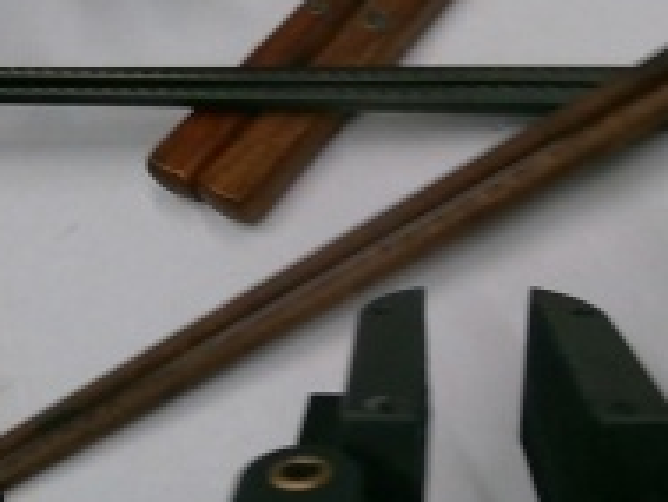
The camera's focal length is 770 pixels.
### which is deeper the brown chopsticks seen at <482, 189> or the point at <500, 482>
Farther: the brown chopsticks seen at <482, 189>

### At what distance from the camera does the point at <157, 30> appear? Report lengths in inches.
9.3 inches, roughly.

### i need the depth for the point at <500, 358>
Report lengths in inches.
Somewhere near 5.6 inches.

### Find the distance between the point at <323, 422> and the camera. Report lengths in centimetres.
8.3 centimetres or so.

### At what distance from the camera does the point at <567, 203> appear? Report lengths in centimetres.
The point at <567, 203> sits about 15.8 centimetres away.

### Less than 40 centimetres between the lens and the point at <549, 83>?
Yes

